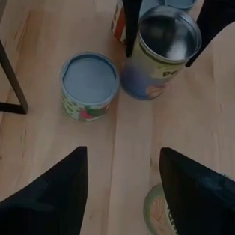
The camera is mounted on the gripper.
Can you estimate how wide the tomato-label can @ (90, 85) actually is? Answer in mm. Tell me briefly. 62 mm wide.
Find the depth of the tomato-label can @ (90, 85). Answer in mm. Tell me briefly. 265 mm.
